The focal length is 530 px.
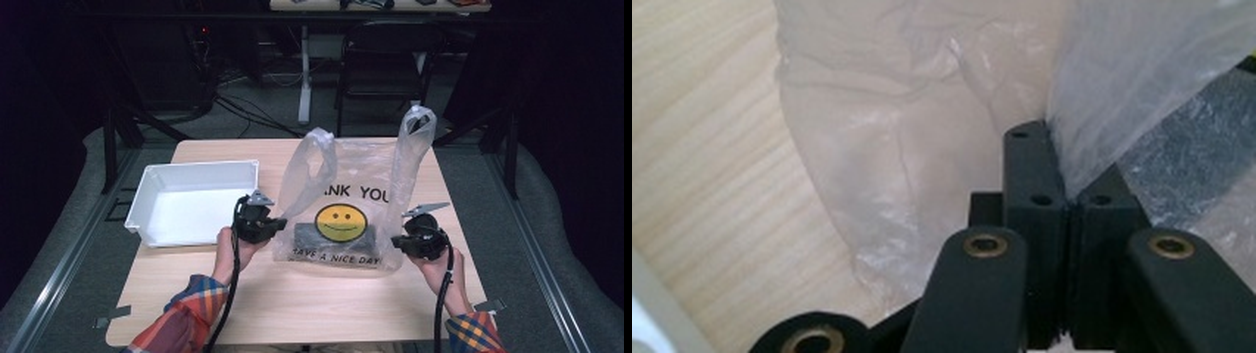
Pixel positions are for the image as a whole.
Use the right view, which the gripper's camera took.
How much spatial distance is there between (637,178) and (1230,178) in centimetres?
19.3

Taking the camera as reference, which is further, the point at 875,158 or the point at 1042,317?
the point at 875,158

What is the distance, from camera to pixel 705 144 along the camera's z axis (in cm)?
19.9

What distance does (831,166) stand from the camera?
0.635 ft

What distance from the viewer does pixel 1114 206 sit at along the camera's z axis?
81mm

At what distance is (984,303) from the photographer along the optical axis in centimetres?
6.5

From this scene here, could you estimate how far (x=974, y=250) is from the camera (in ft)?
0.25

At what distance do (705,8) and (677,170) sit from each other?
74mm

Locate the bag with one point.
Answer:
[923, 59]

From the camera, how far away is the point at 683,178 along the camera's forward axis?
0.19 metres

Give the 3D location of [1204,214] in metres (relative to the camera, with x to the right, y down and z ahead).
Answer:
(0.075, 0.011, 0.143)

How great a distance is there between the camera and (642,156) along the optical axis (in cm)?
19.7

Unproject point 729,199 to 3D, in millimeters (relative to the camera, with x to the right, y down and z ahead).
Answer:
(-72, 8, 190)

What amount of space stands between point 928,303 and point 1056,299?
0.03m

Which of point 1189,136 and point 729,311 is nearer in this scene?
point 1189,136

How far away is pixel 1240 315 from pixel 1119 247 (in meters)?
0.03

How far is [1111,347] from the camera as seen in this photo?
0.08 meters

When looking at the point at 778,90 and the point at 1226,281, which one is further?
the point at 778,90
